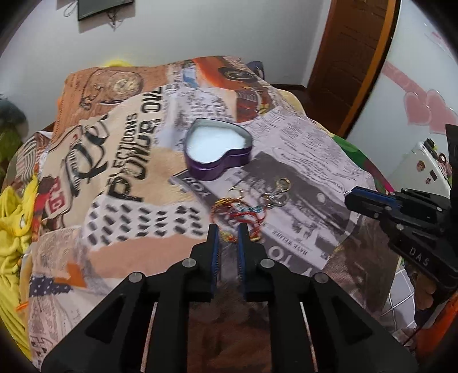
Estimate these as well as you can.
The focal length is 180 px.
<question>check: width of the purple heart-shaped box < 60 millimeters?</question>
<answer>No.</answer>
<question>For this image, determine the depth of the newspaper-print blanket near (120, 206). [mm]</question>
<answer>152</answer>
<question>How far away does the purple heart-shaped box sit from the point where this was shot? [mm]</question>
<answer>241</answer>
